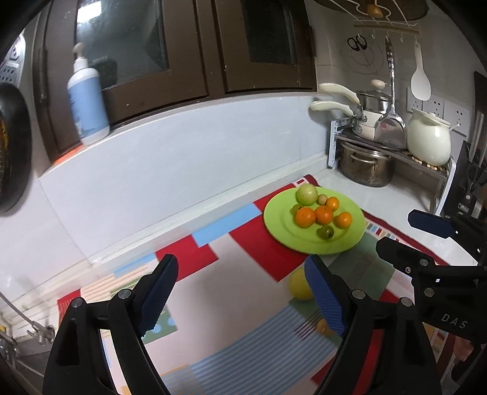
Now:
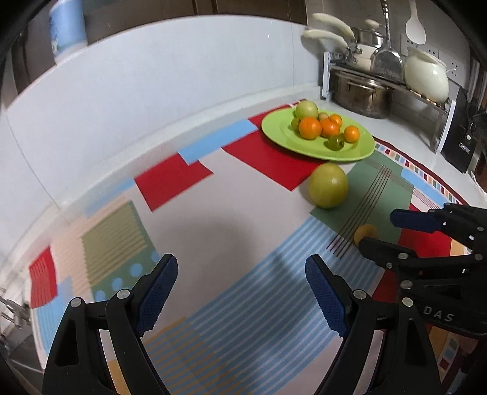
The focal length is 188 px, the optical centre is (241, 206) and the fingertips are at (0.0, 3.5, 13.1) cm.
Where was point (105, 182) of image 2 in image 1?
[131, 253]
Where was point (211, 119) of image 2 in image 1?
[222, 204]
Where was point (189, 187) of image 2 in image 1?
[198, 268]
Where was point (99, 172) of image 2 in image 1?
[126, 243]
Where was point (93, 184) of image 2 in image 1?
[121, 252]
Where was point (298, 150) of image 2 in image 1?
[289, 244]
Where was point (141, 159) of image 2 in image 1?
[161, 237]
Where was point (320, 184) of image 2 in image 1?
[301, 278]
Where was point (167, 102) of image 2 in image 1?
[184, 191]
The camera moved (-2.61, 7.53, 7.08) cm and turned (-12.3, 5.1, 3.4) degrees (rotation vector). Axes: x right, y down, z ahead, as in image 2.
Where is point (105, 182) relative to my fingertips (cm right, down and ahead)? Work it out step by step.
In image 1: (131, 253)
Lens distortion: too large to triangulate
Estimated depth ≈ 23.8 cm
Right of the camera ≈ -21.6 cm
Down from the camera ≈ -3.7 cm
From the fingertips = (right, down, depth) − fingertips = (-21.6, -3.7, 23.8) − (0.0, 3.5, 13.1) = (-21.6, -7.2, 10.7) cm
Would the fingertips close on that exact spot? no
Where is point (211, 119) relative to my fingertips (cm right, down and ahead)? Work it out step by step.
In image 1: (222, 204)
Lens distortion: too large to triangulate
Estimated depth ≈ 31.1 cm
Right of the camera ≈ -5.4 cm
Down from the camera ≈ -15.7 cm
From the fingertips = (right, down, depth) − fingertips = (-5.4, -15.7, 31.1) − (0.0, 3.5, 13.1) = (-5.4, -19.2, 18.0) cm
Would the fingertips close on that exact spot? no
